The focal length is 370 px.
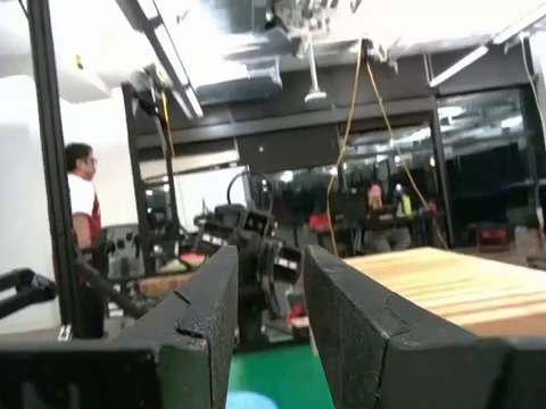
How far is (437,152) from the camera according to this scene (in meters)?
4.653

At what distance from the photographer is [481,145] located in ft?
15.184

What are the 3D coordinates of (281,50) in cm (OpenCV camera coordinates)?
(8.5, -170.3, 410.9)

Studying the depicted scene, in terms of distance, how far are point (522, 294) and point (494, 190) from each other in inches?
187.95

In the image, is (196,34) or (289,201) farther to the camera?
(289,201)

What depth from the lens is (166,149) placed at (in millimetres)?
4445

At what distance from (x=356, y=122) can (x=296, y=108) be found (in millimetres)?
763

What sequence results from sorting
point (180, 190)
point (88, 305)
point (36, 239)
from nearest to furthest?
point (88, 305) < point (36, 239) < point (180, 190)

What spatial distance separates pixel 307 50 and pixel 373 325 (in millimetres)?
4511

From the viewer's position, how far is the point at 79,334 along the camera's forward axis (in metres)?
0.724

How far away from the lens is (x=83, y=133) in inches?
162.52

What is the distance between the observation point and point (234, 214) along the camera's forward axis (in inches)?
27.52

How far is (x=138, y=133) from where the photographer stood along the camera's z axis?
4334mm

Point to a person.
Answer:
(83, 216)

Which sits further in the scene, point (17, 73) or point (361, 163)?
point (361, 163)

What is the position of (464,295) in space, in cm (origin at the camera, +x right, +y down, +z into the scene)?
(20.0, 9.6, 40.5)

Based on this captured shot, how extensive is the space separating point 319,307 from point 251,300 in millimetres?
683

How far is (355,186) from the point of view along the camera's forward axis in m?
4.603
